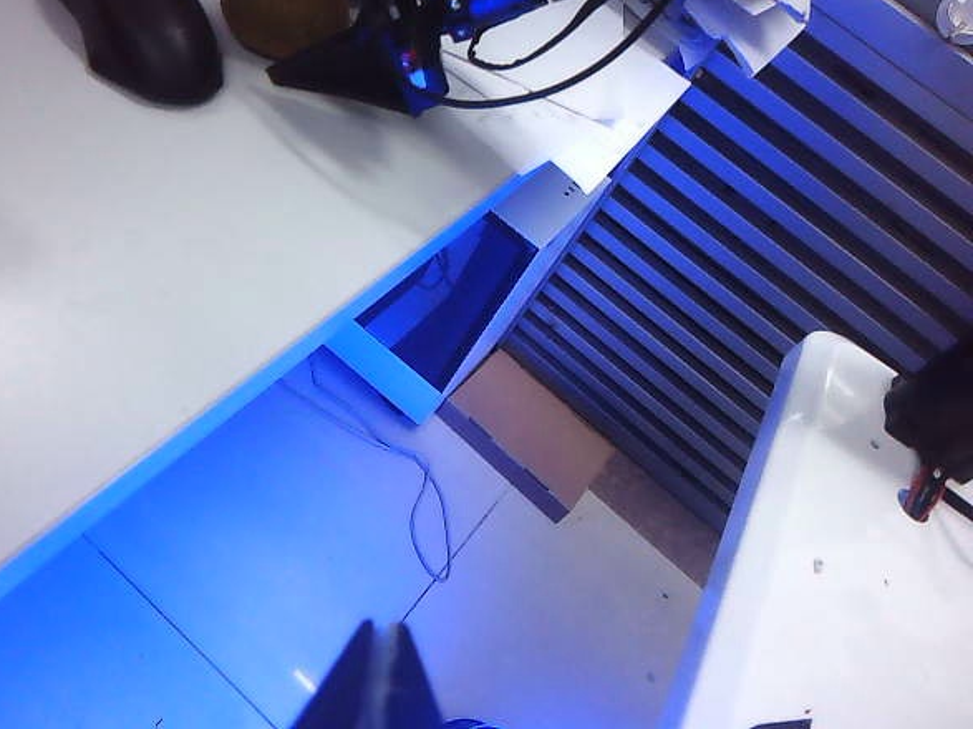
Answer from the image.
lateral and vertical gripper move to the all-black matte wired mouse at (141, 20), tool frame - left by 15cm, up by 3cm
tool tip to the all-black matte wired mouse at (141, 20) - 36cm
